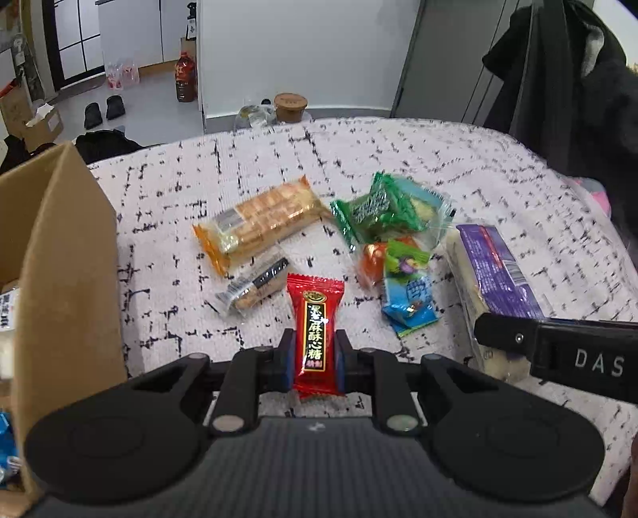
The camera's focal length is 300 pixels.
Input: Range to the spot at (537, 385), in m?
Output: I'd estimate 0.158 meters.
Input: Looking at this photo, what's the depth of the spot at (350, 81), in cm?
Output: The spot at (350, 81) sits about 116.2 centimeters away.
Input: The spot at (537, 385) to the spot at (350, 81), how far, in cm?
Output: My estimate is 136.8 centimeters.
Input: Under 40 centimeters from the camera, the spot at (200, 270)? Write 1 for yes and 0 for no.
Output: 1
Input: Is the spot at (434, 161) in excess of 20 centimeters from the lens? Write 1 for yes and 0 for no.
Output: 1
